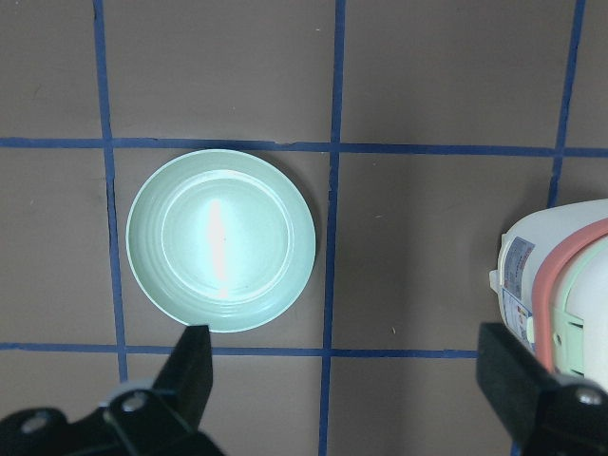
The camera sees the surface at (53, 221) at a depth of 482mm.
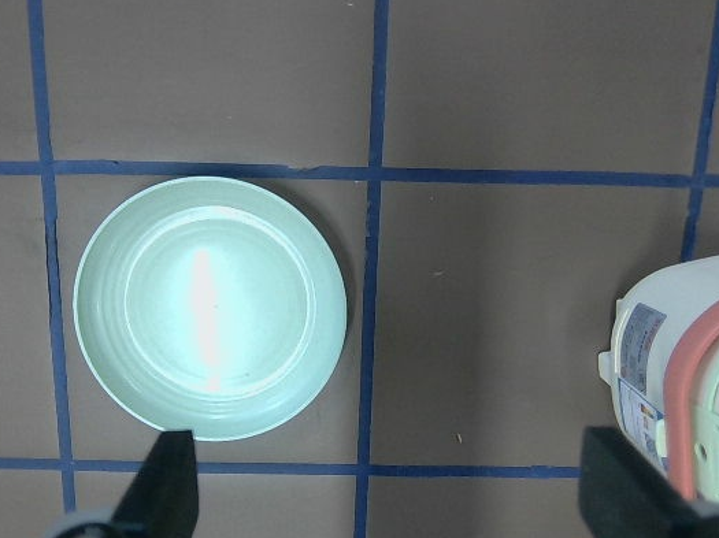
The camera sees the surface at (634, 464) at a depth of 129mm.
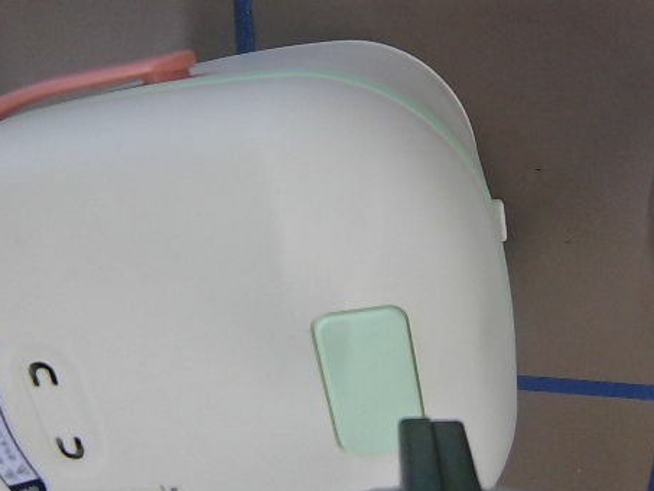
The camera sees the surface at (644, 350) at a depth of 362mm.
